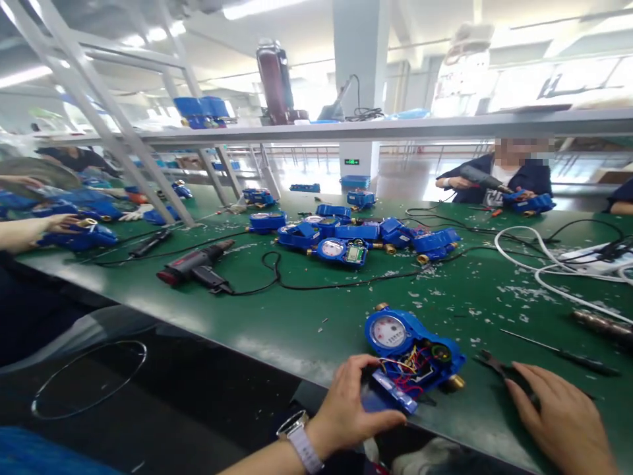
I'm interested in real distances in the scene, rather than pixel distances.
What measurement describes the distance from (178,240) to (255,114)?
68.9cm

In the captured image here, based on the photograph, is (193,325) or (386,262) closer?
(193,325)

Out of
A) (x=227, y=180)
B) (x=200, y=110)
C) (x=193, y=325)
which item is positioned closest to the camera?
(x=193, y=325)

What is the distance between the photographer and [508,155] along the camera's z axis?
87.0 centimetres

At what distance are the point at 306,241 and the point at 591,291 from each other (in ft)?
2.54

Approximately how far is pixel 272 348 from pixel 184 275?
0.37m

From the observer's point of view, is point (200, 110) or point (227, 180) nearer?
point (200, 110)

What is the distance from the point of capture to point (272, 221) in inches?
32.54

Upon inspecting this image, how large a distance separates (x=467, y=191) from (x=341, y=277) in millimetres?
1038

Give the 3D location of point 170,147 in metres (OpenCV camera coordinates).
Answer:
(-0.602, -0.501, 0.955)

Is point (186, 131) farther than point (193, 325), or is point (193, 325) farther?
point (186, 131)

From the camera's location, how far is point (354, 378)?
0.911ft

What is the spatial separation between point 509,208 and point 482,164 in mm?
353

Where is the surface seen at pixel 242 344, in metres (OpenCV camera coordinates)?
(-0.146, 0.287, 0.430)

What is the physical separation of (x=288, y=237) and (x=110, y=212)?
1048 millimetres

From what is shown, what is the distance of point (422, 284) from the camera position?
0.52 meters

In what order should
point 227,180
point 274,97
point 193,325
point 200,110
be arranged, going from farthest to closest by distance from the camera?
point 227,180 > point 200,110 > point 274,97 > point 193,325

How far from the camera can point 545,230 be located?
0.71m

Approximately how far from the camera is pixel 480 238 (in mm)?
700

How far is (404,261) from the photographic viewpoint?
0.61 metres

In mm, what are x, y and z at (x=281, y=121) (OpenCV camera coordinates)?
(-92, -423, 589)

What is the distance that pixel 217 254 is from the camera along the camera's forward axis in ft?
2.34

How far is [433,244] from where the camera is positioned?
57.5 centimetres
